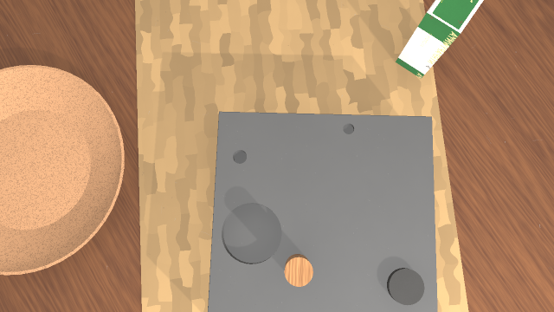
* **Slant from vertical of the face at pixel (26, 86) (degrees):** 66
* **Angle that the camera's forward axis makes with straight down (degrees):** 10
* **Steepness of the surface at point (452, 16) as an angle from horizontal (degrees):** 0
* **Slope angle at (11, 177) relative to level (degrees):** 0
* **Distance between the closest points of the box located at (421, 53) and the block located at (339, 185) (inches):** 2
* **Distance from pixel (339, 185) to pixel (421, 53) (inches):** 6
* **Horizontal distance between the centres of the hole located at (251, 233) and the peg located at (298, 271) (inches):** 2
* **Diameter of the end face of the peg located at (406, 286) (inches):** 1
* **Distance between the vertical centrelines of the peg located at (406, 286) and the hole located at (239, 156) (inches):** 6
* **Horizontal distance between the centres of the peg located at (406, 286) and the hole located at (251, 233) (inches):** 5
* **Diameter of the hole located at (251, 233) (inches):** 2
